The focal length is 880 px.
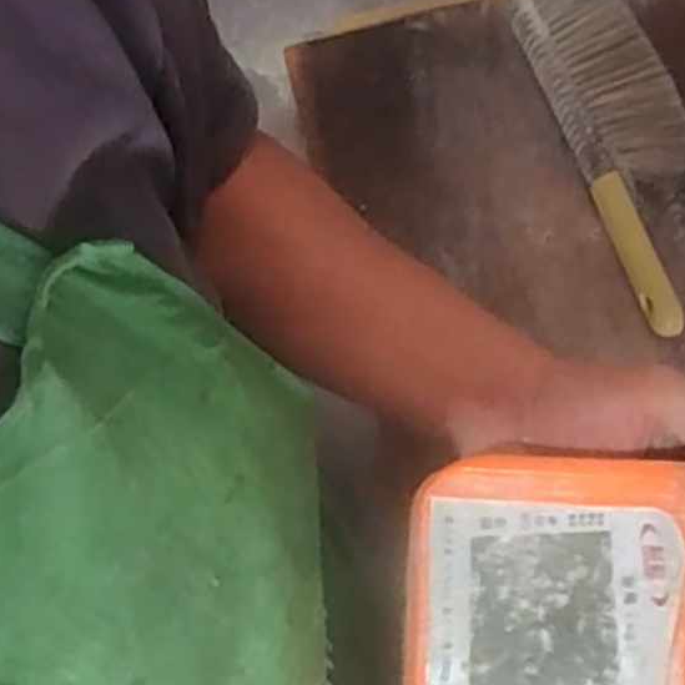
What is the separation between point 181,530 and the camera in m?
0.238

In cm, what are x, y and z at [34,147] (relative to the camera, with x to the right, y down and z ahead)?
(-6.6, -4.4, 20.8)

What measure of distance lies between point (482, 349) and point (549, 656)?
0.123 metres

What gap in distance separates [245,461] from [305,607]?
0.058 metres

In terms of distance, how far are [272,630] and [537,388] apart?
0.459 feet

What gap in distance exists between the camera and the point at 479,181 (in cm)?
62.1

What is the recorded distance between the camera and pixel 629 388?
1.066ft

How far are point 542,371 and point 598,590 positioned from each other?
0.090 meters

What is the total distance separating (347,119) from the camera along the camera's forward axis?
0.671 metres

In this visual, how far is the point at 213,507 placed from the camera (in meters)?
0.249

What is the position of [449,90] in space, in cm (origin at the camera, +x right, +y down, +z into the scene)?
(8.4, -19.4, 65.8)

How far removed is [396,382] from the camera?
0.378 m

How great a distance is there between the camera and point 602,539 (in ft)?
1.007

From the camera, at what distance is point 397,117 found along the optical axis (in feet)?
2.177

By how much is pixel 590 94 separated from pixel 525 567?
0.407 meters

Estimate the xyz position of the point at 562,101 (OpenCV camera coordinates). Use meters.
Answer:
(0.160, -0.175, 0.606)

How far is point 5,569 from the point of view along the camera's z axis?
198mm
